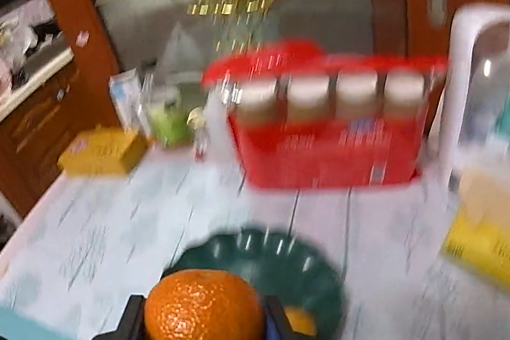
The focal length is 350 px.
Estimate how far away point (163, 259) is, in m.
0.528
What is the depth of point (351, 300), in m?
0.402
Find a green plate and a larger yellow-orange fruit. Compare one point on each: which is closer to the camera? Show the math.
Green plate: at (279, 264), depth ≈ 46.0 cm
Larger yellow-orange fruit: at (203, 319), depth ≈ 9.7 cm
Depths: 9.7 < 46.0
Closer to the camera: larger yellow-orange fruit
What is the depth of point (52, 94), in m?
1.550
